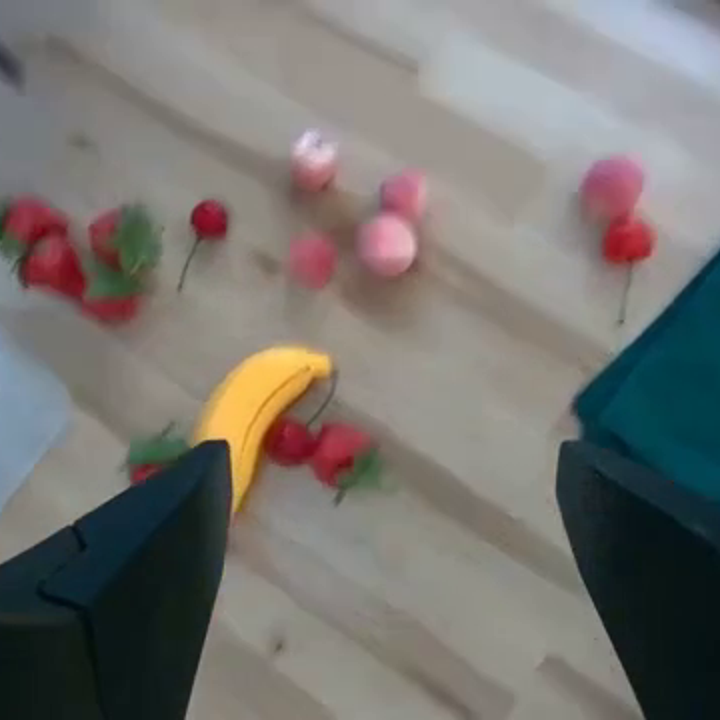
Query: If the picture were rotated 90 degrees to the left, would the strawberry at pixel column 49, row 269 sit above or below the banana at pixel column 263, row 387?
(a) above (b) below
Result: b
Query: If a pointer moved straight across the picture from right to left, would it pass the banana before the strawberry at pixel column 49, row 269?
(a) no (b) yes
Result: b
